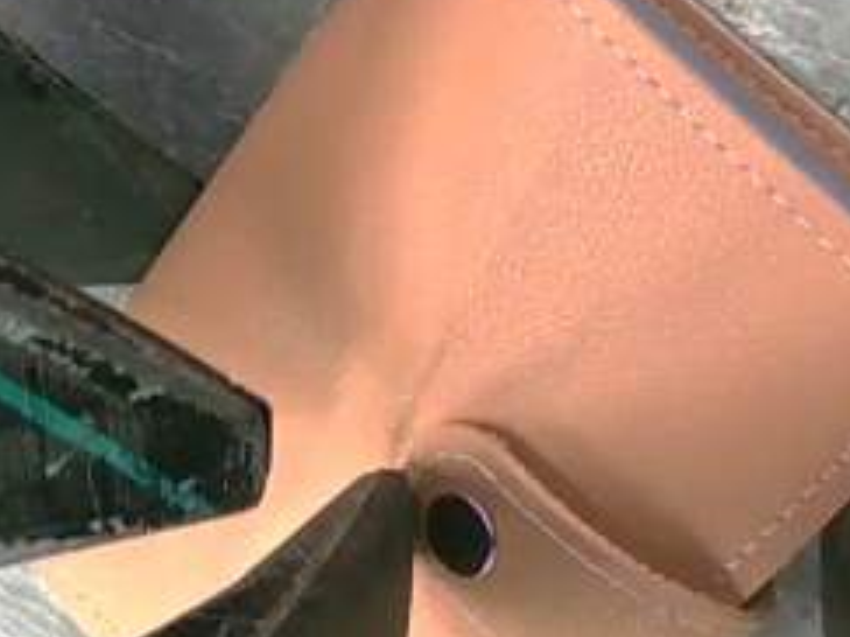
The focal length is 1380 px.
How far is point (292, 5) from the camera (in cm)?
16.8
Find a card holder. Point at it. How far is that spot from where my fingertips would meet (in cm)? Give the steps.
Where the fingertips would meet: at (611, 507), depth: about 14.9 cm
Card holder: at (540, 253), depth: about 13.9 cm
Forward = object depth - fingertip depth = 13.9 - 14.9 = -1.0 cm
Right of the fingertips: about -0.7 cm
Down from the fingertips: about -2.7 cm
Distance = sqrt(forward^2 + right^2 + down^2) = sqrt((-1.0)^2 + (-0.7)^2 + (-2.7)^2) = 3.0 cm
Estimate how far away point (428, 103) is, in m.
0.14
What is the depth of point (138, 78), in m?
0.18
